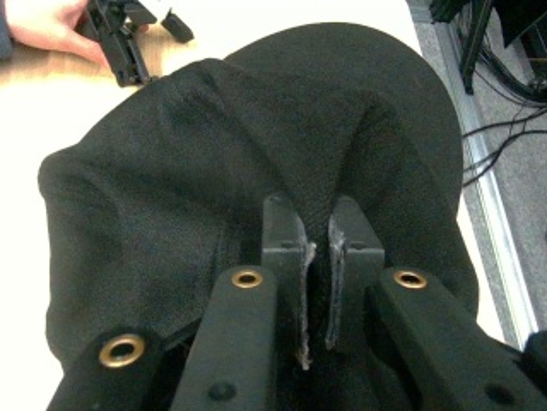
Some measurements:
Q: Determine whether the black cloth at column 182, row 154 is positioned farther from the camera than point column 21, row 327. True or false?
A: false
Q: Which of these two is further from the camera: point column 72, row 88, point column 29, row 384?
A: point column 72, row 88
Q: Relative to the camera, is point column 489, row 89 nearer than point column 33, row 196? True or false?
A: false
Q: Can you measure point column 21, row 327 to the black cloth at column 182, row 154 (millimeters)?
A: roughly 325 mm
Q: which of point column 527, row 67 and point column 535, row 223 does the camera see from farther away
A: point column 527, row 67
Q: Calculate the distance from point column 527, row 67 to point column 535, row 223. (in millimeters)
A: roughly 669 mm
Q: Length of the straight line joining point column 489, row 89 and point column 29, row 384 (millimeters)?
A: roughly 1675 mm
